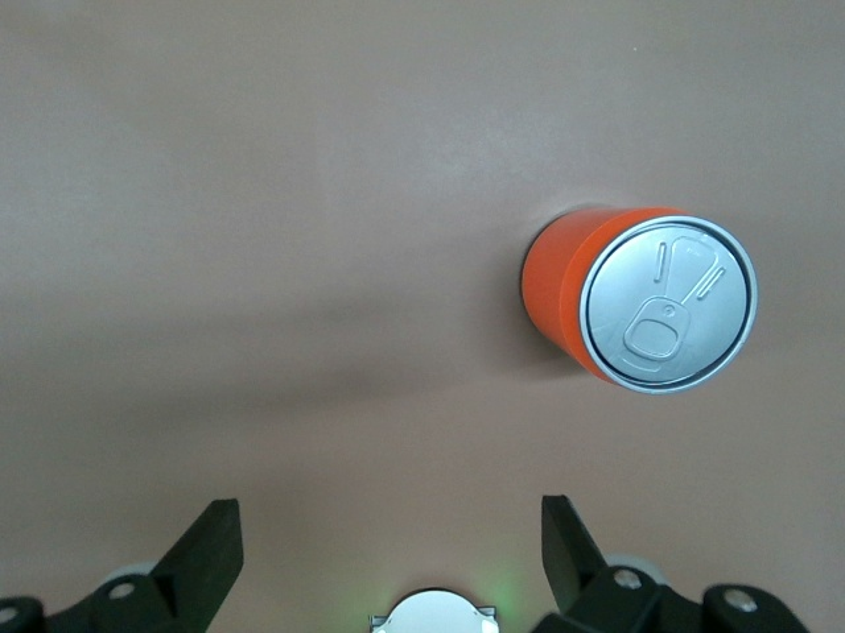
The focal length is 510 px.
The separation between the fingertips and the orange can seen at 643,293 measures 371 millimetres.
